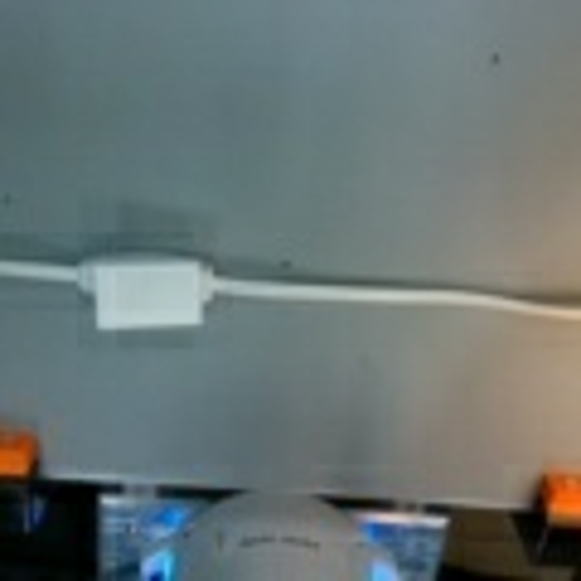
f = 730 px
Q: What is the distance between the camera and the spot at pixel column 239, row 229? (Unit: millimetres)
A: 331 millimetres
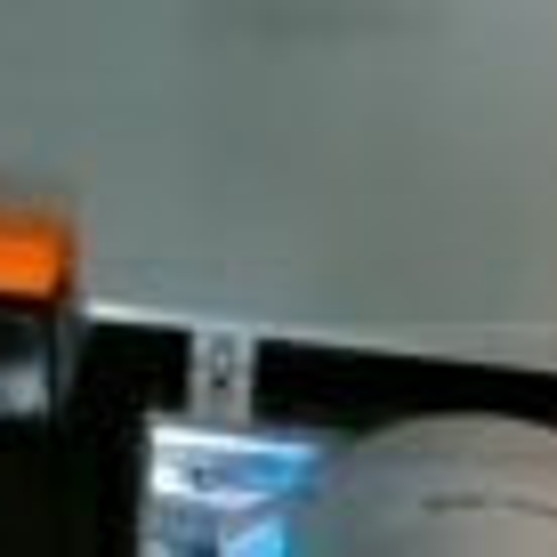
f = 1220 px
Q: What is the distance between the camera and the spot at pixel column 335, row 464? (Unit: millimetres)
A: 443 millimetres
